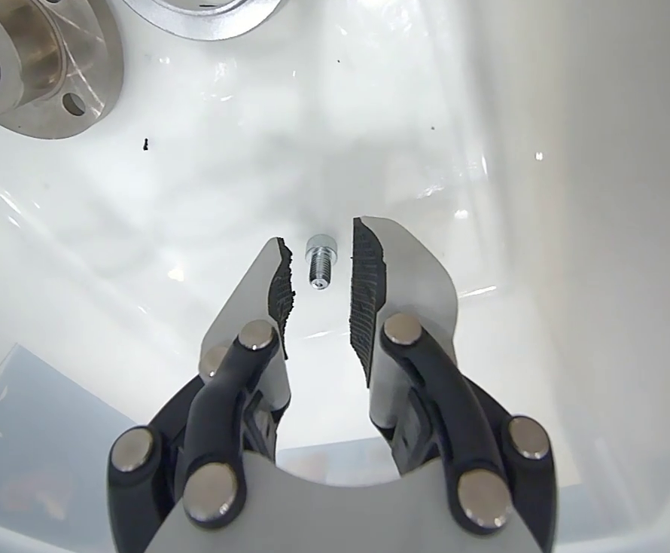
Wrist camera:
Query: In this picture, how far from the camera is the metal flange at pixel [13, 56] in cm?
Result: About 8.0 cm.
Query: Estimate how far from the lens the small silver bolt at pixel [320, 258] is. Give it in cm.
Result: About 13.6 cm.
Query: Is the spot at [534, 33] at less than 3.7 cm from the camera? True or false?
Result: False.
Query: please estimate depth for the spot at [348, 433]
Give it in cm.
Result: About 26.5 cm.
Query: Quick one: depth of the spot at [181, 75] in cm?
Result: About 10.3 cm.
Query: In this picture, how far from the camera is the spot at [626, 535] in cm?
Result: About 9.3 cm.
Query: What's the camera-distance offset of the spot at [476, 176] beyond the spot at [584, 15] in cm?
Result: About 4.3 cm.
